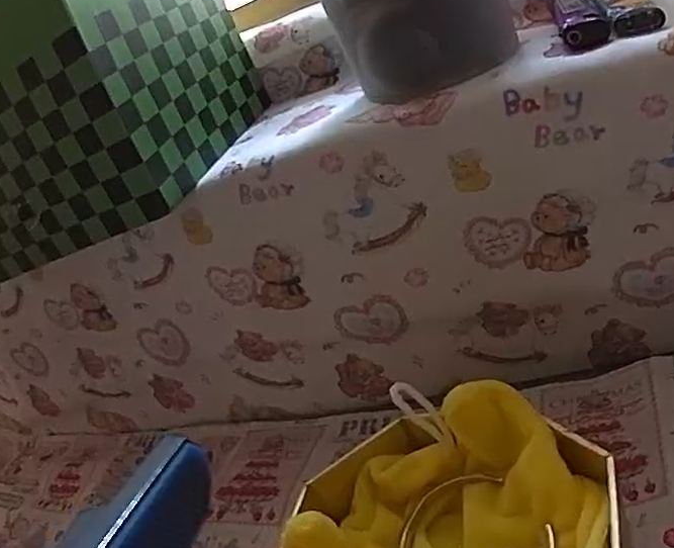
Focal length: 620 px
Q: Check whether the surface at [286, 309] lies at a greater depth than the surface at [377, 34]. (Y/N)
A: Y
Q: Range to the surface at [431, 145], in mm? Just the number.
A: 238
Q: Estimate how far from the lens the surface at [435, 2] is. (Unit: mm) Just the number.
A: 231
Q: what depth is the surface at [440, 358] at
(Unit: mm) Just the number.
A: 299
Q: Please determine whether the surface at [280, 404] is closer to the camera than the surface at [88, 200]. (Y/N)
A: N
